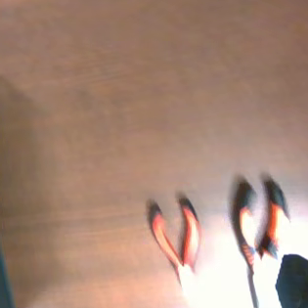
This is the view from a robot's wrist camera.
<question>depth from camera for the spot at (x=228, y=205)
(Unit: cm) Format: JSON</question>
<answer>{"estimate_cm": 37.4}</answer>
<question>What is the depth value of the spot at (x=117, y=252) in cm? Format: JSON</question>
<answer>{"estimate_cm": 37.5}</answer>
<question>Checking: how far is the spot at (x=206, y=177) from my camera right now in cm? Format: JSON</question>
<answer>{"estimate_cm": 36.9}</answer>
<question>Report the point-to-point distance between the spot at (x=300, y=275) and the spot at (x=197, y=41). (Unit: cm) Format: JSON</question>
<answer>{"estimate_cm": 30.3}</answer>
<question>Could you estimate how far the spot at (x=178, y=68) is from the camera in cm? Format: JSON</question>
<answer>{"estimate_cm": 35.1}</answer>
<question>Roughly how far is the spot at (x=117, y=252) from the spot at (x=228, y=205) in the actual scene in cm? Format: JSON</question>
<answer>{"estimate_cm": 14.0}</answer>
